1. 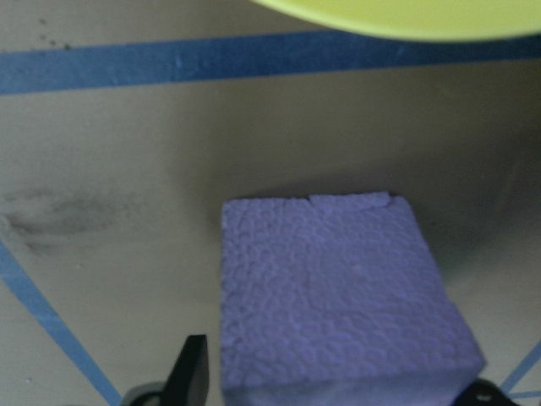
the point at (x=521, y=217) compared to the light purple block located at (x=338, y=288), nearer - The light purple block located at (x=338, y=288).
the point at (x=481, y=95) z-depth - 104 mm.
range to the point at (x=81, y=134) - 104 mm.
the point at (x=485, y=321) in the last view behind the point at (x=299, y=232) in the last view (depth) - 77 mm.
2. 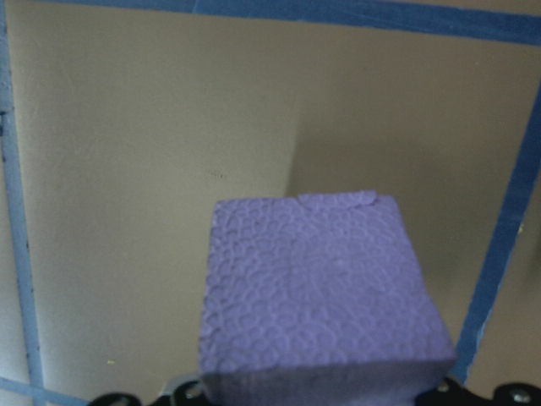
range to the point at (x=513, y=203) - 162 mm.
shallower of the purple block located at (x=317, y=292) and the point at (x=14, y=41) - The purple block located at (x=317, y=292).
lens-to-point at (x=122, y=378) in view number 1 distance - 207 mm.
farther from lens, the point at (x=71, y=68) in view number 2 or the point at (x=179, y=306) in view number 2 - The point at (x=179, y=306) in view number 2.
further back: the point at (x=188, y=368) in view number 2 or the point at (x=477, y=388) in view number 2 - The point at (x=188, y=368) in view number 2.
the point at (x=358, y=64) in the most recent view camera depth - 157 mm.
